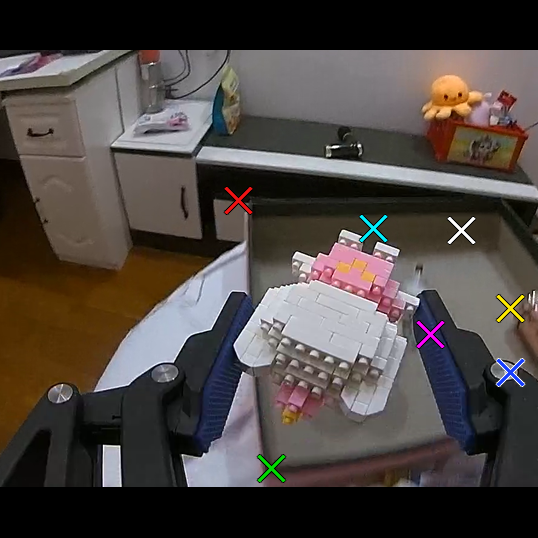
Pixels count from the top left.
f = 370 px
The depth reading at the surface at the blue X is 7.0 centimeters.
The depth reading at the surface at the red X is 119.9 centimeters.
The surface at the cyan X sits 36.1 centimeters from the camera.
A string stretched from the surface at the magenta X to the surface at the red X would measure 113.7 centimeters.
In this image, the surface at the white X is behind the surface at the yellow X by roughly 5.6 centimeters.
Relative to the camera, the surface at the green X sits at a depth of 18.3 centimeters.
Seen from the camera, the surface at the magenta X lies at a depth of 9.8 centimeters.
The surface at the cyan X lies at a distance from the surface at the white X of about 10.6 centimeters.
